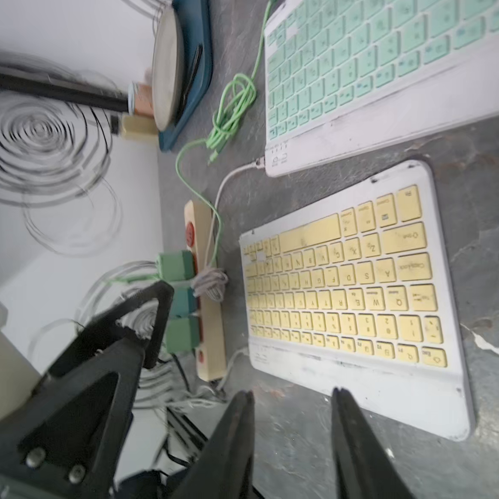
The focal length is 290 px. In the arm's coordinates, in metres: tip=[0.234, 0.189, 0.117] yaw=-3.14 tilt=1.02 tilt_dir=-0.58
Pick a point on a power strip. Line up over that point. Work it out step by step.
Power strip: at (211, 353)
Going straight down, the gripper lands at: (449, 346)
Offset right in the picture ≈ -0.325 m
Offset up in the picture ≈ -0.090 m
Picture right, in the arm's axes = (cos(yaw), sin(yaw)) = (cos(-3.14), sin(-3.14)) = (-1.000, -0.002)
Picture up, in the arm's axes = (-sin(yaw), cos(yaw)) = (0.002, -1.000)
Move = offset right * picture right + offset up * picture up = -0.325 * (-1.000, -0.002) + (-0.090) * (0.002, -1.000) = (0.325, 0.091) m
Target = tip + move = (0.234, 0.189) + (0.325, 0.091) = (0.559, 0.280) m
Length of the move = sqrt(0.325^2 + 0.091^2) = 0.337 m
Already lined up (within 0.02 m)? 0.337 >= 0.02, so no
